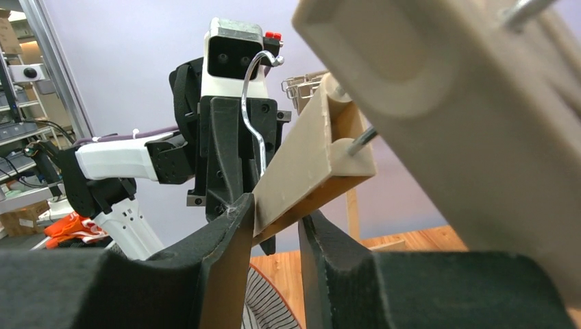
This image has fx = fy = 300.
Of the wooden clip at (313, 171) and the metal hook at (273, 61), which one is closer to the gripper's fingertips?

the wooden clip

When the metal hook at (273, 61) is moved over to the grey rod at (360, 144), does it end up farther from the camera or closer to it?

closer

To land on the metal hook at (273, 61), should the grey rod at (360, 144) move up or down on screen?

up

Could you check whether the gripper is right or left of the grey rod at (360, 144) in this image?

left

